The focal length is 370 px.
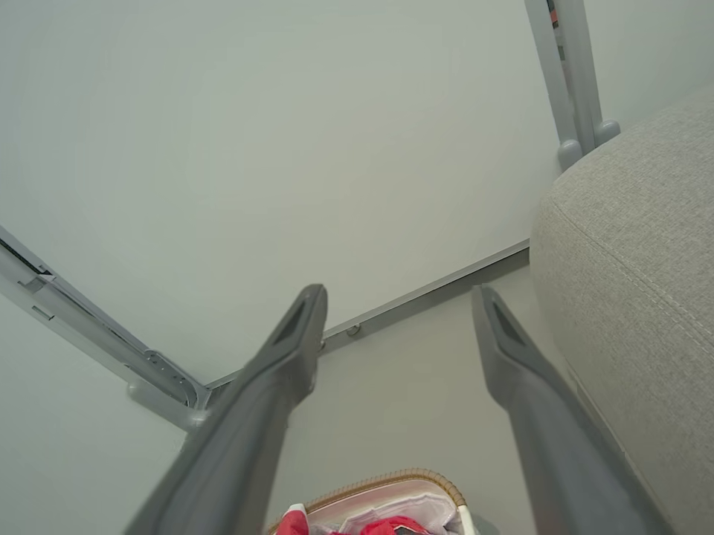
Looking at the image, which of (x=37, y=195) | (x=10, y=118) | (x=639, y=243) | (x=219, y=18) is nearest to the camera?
(x=639, y=243)

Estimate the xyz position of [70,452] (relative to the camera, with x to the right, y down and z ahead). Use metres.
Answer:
(-0.459, 0.298, 0.599)

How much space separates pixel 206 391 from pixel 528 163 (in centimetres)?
89.3

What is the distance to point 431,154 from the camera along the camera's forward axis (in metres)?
0.623

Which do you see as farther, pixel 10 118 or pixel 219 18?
pixel 10 118

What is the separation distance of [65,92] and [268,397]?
702 millimetres

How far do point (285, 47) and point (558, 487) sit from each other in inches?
24.31

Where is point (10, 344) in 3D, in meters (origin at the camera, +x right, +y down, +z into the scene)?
(-0.544, 0.121, 0.590)

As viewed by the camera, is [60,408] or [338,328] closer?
[60,408]

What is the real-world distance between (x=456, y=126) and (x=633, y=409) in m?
0.486

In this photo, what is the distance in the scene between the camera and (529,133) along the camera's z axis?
0.599 m

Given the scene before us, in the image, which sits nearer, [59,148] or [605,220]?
[605,220]

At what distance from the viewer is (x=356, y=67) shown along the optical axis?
21.76 inches

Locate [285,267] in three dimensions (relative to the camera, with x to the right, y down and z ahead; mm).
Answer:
(-140, -1, 744)

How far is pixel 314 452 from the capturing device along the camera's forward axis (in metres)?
0.702

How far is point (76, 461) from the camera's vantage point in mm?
601

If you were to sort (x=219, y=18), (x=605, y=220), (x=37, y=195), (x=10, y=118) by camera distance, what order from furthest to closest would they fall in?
(x=37, y=195)
(x=10, y=118)
(x=219, y=18)
(x=605, y=220)

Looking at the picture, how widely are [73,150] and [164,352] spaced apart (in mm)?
462

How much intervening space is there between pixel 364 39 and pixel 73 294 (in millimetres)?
736

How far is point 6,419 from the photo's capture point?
544 mm

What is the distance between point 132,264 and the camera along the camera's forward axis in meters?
0.737

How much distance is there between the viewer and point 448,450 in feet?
1.835

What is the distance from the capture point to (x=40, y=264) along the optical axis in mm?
725
